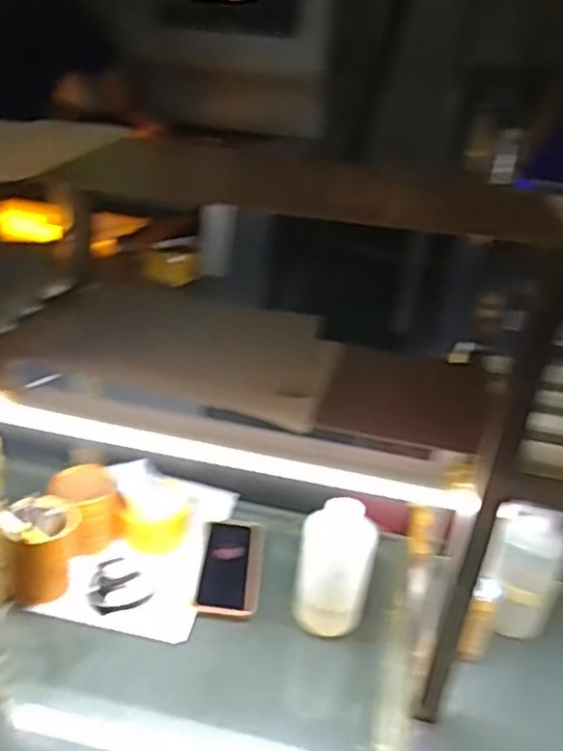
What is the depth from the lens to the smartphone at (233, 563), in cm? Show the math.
Opposite edges: (238, 521), (225, 617)
Real span across the line of sight ~ 12.6 cm
Span in pixels = sqrt((238 - 225)**2 + (617 - 521)**2) = 97 px
Focal length ~ 690 px
Distance = focal length * real span / span in pixels = 690 * 12.6 / 97 = 89.6 cm
